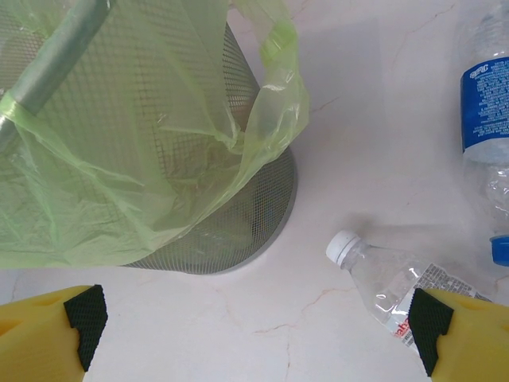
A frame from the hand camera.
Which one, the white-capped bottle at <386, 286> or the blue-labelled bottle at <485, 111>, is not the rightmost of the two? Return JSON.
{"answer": "the white-capped bottle"}
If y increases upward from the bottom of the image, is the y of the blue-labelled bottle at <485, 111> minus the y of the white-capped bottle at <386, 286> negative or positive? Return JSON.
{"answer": "positive"}
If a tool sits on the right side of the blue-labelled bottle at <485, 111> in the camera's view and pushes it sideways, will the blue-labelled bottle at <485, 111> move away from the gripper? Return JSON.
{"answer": "no"}
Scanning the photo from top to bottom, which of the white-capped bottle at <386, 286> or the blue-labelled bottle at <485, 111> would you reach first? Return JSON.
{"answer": "the blue-labelled bottle"}
